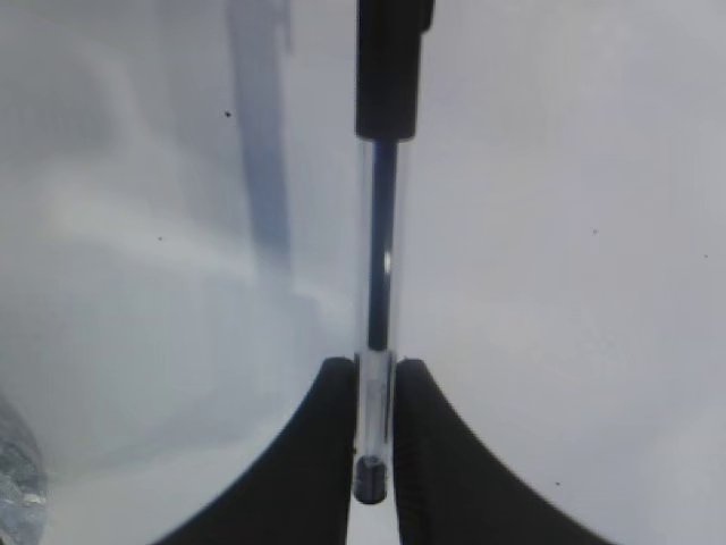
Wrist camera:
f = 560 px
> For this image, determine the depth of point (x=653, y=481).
Roughly 19.7 cm.
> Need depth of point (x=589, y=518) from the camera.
Roughly 19.9 cm.
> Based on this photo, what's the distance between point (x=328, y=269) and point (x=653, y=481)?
Roughly 14.0 cm.
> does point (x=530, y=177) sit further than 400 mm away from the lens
Nope.
